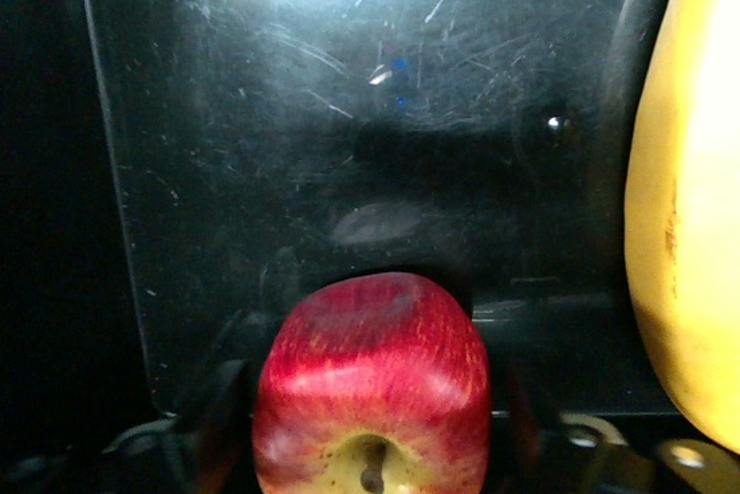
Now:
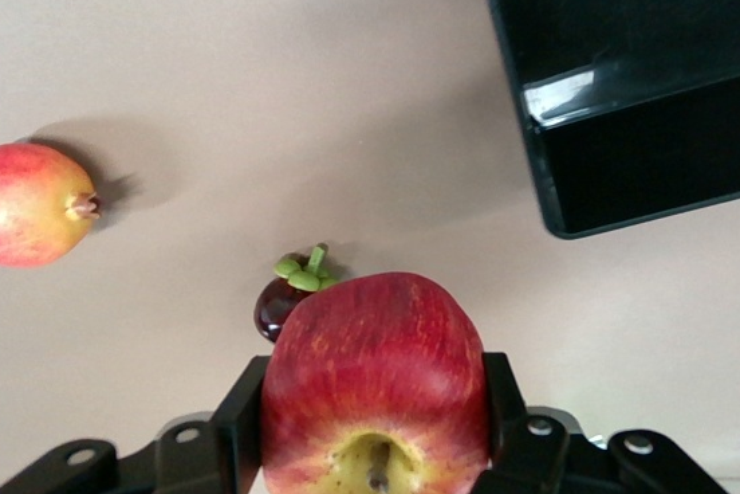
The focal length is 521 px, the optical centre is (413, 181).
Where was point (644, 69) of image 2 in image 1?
hidden
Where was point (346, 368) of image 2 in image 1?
moved
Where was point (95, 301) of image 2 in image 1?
out of view
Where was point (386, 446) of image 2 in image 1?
moved
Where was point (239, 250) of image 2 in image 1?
out of view
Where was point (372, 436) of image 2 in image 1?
moved
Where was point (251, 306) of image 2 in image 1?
out of view
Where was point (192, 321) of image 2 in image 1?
out of view
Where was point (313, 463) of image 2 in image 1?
moved
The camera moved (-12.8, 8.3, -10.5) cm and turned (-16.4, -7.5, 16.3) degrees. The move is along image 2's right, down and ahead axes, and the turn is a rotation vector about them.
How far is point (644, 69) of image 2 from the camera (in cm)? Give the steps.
Match in image 1: hidden, so can't triangulate
Depth by eye ~ 31.2 cm
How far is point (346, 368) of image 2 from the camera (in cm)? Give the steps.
Match in image 1: it moved, so can't triangulate
Depth by eye ~ 13.0 cm
